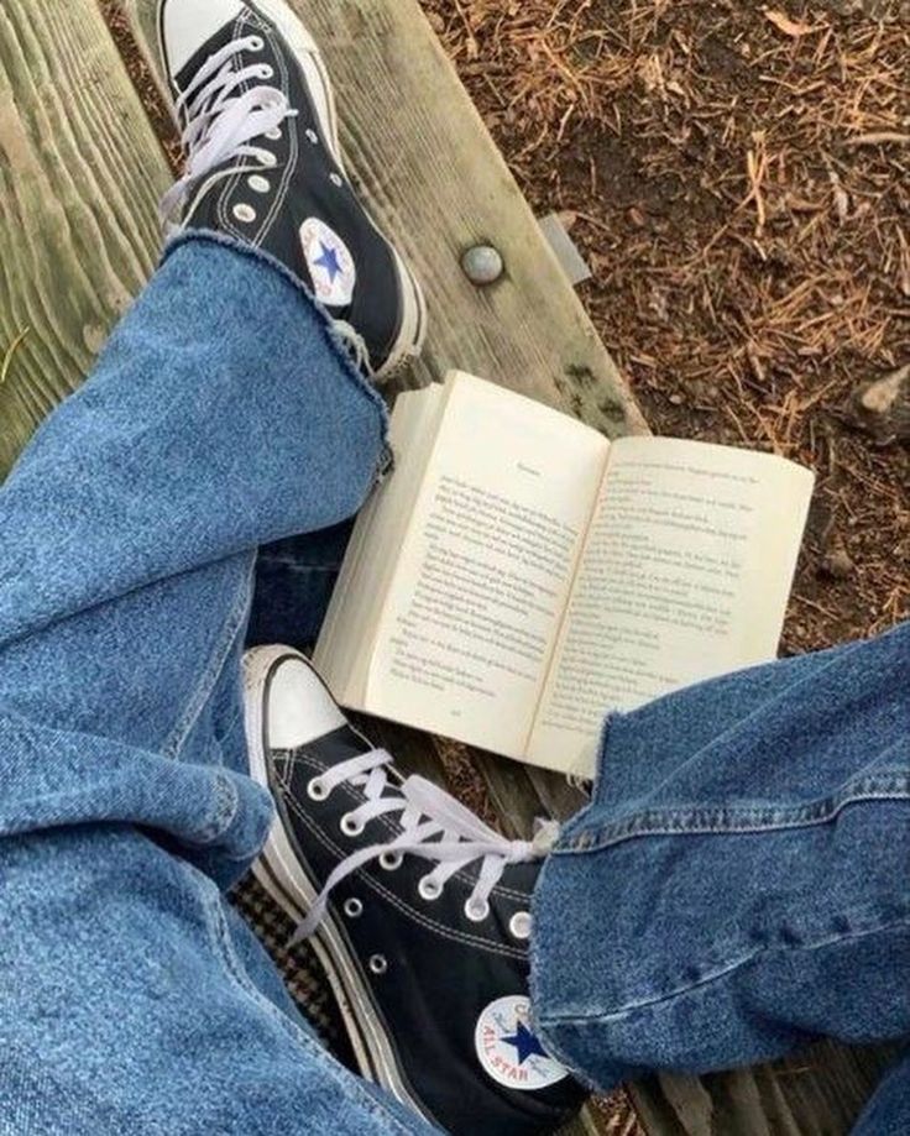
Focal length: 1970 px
Checking: how far is the open book from my camera right now? In cm, please. Answer in JSON.
Answer: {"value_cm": 94.8}
I want to know how far pixel [205, 806] is from the book page @ [486, 568]. In cm, please. Answer in JSON.
Answer: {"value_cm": 19.7}
Looking at this photo, what's the depth of the book page @ [486, 568]? In cm, please. Answer in JSON.
Answer: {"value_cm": 93.7}
